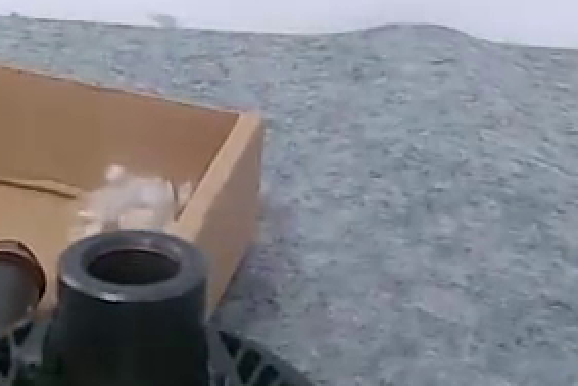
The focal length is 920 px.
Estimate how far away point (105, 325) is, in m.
0.10
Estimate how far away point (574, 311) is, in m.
0.25
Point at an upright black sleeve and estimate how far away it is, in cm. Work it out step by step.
Pixel: (129, 366)
Edge pixels: (60, 383), (207, 381)
Size in pixels = √((207 − 60)² + (383 − 381)²) = 147 px
True size ≈ 1.8 cm
Distance = focal length × true size / size in pixels = 920 × 1.8 / 147 = 11.3 cm
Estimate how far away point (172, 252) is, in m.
0.11
